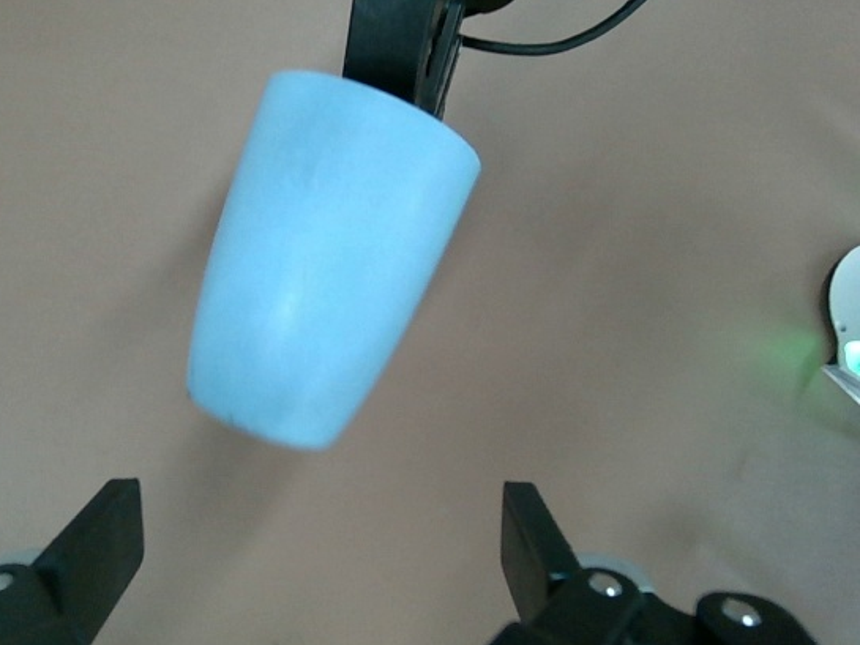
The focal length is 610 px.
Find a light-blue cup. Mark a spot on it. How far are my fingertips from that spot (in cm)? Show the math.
Where the fingertips would meet: pixel (321, 518), depth ≈ 16.4 cm
Light-blue cup: pixel (349, 193), depth ≈ 20.8 cm
Ahead = object depth - fingertip depth = 20.8 - 16.4 = 4.4 cm
Right of the fingertips ≈ 0.7 cm
Down from the fingertips ≈ -9.4 cm
Distance = √(ahead² + right² + down²) = √(4.4² + 0.7² + (-9.4)²) = 10.4 cm
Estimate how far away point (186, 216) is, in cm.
54.8
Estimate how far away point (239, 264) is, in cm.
21.4
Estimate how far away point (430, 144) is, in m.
0.21
